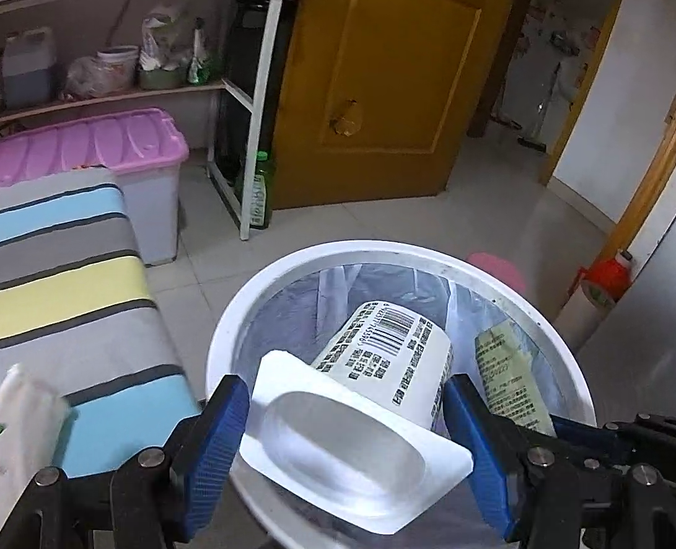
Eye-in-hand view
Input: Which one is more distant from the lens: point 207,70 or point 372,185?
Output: point 372,185
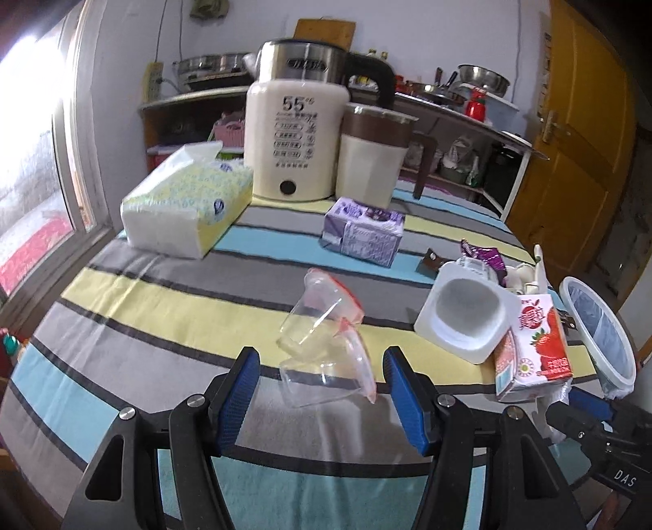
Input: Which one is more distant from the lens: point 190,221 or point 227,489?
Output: point 190,221
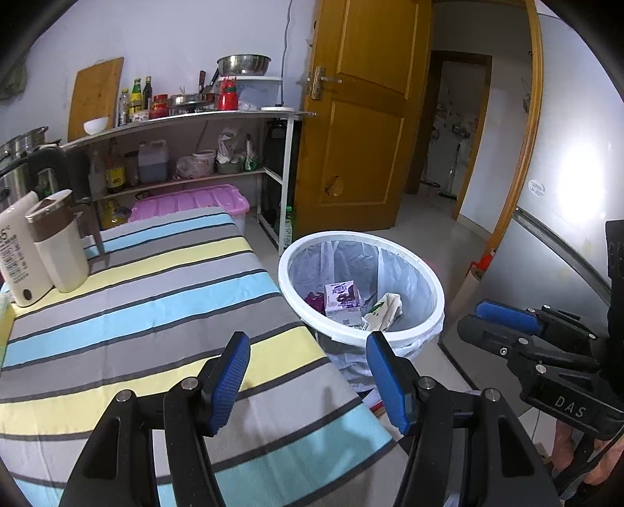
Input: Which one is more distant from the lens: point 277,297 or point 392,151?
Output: point 392,151
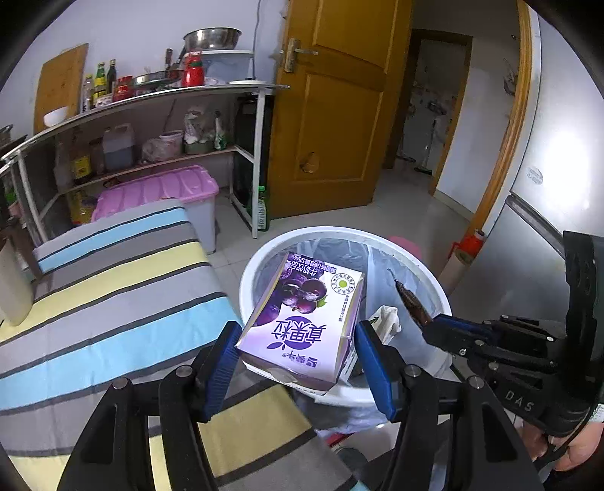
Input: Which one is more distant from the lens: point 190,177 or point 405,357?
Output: point 190,177
